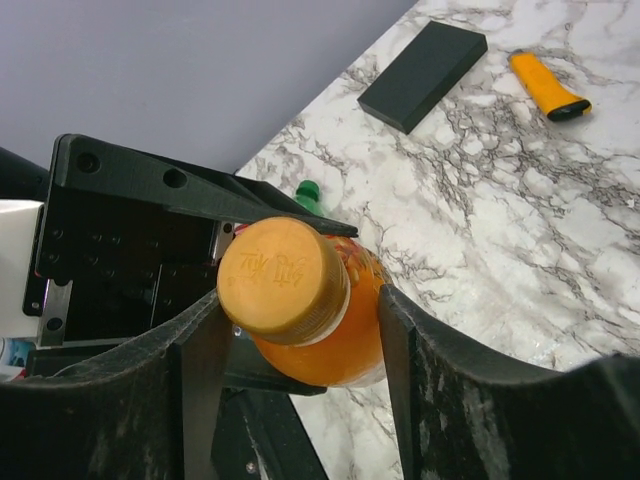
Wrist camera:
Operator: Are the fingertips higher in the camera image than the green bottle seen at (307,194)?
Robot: no
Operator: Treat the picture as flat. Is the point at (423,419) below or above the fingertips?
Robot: below
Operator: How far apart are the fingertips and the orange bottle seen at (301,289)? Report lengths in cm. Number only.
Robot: 3.3
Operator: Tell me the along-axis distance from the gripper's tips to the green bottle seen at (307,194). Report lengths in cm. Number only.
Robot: 32.2
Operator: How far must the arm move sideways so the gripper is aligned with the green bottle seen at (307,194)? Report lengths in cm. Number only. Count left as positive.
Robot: 1.4
